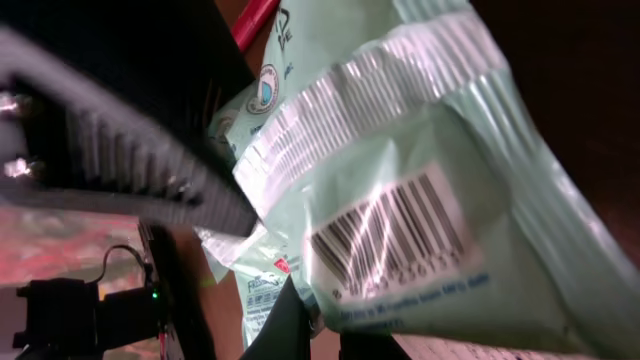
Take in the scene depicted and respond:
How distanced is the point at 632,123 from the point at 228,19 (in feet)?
1.007

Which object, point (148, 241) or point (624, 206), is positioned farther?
point (148, 241)

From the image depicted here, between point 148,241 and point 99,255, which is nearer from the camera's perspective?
point 148,241

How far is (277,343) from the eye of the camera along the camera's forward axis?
0.057 meters

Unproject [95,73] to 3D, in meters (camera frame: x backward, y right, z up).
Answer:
(-0.072, -0.050, 0.024)

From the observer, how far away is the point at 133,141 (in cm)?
7.7

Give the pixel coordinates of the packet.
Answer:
[420,200]

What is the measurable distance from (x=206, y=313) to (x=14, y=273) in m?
0.876

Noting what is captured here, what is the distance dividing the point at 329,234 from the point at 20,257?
115.1cm

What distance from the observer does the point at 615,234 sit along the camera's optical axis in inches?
3.79

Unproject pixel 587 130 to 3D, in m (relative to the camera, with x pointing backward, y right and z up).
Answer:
(-0.101, 0.085, 0.015)

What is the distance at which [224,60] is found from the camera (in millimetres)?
108

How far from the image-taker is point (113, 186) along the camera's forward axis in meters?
0.091

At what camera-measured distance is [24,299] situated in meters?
0.318

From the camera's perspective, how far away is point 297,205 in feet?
0.220

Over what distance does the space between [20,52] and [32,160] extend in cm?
3.4

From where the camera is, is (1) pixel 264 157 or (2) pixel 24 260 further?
(2) pixel 24 260

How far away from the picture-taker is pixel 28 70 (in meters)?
0.068
